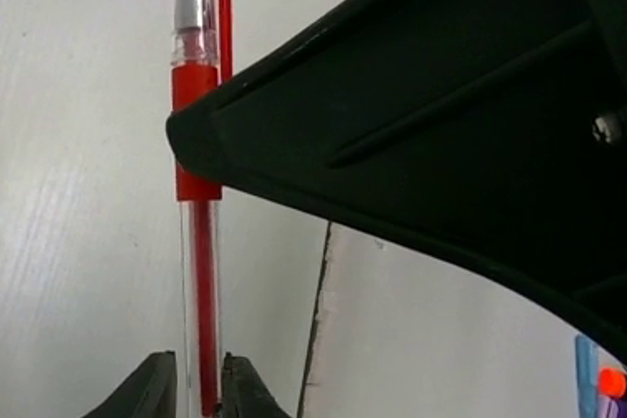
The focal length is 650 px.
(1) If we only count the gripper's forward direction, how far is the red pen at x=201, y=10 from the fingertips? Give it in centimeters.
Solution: 5.1
